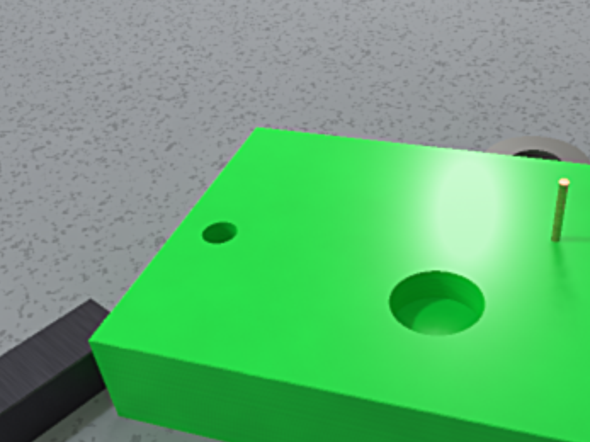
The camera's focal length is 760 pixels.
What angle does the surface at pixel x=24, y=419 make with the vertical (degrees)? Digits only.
0
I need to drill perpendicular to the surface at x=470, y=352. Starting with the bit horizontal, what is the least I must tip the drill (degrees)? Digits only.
90
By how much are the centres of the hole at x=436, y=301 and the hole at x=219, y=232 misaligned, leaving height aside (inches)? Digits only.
4.6
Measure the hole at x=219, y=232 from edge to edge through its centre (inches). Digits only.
0.7
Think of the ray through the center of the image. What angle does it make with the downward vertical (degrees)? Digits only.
54
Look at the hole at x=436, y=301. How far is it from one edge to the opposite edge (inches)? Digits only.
1.6
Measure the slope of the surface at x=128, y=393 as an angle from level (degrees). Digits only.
90
